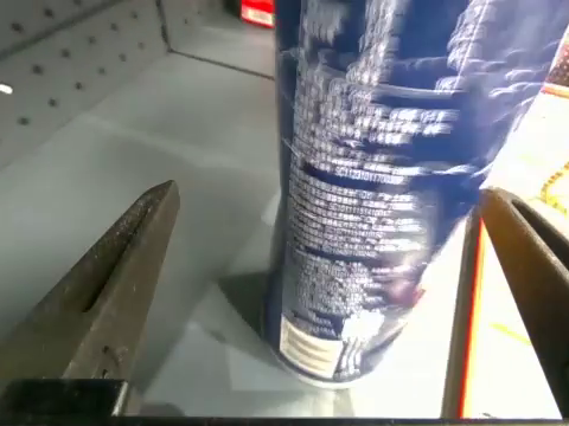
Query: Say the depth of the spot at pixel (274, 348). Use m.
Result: Estimated at 0.17 metres.
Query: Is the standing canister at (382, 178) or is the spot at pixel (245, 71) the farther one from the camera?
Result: The more distant is the spot at pixel (245, 71).
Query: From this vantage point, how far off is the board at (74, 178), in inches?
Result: I'd say 10 inches.
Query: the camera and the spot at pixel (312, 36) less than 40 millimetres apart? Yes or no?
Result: no
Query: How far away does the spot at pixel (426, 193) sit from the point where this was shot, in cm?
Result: About 8 centimetres from the camera.
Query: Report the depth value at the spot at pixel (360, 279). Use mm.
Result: Looks like 108 millimetres.
